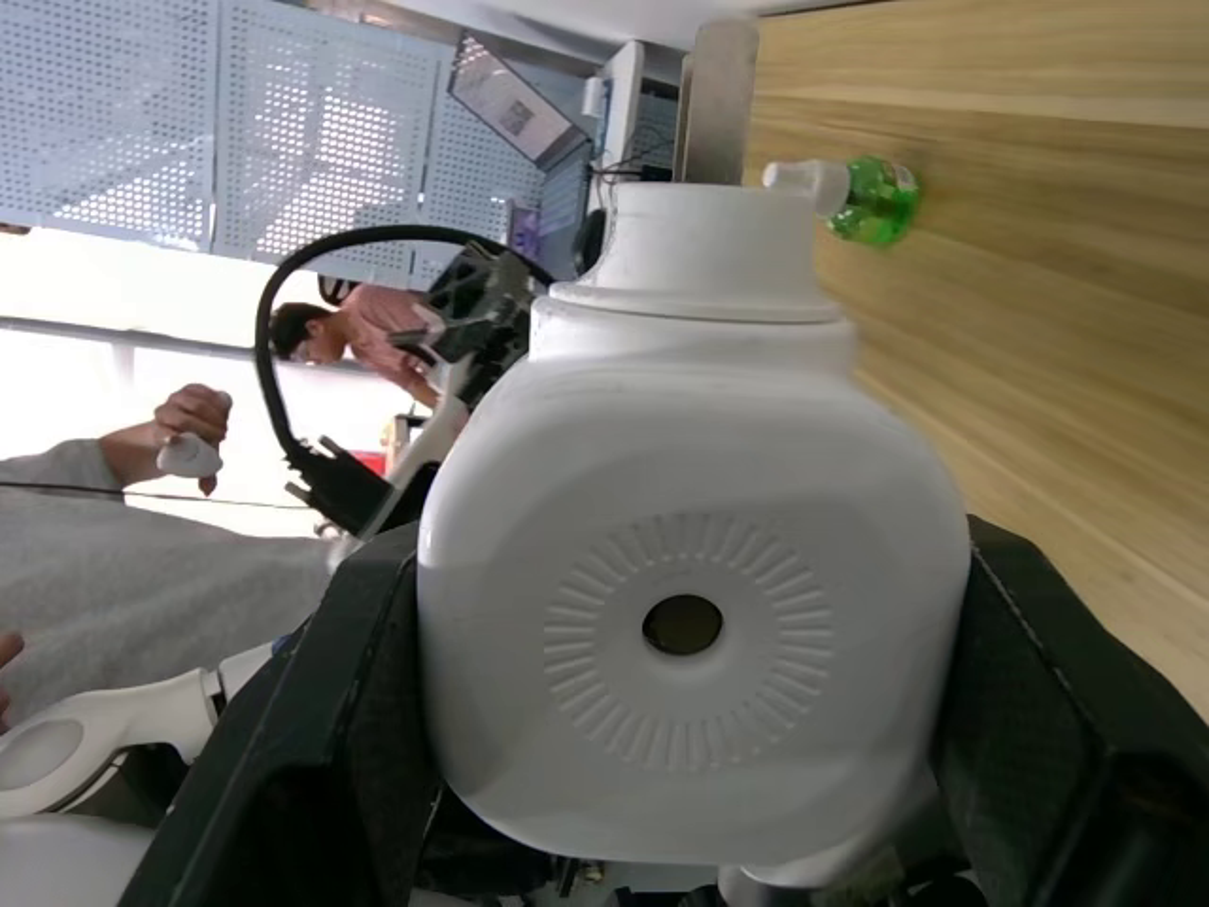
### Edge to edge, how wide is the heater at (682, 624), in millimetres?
55 mm

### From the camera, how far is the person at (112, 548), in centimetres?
78.9 cm

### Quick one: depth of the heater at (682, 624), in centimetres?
7.8 cm

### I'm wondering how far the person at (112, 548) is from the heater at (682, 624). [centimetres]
89.6 cm

